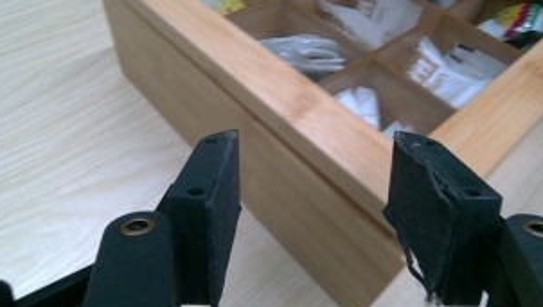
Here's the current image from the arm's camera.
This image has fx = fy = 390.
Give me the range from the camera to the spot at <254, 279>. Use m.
0.201
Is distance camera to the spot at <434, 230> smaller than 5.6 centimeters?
no
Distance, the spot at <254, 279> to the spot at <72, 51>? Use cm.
22.6
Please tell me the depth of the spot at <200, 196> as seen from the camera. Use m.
0.075
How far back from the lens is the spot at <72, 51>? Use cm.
30.1
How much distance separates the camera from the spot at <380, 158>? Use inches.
5.3
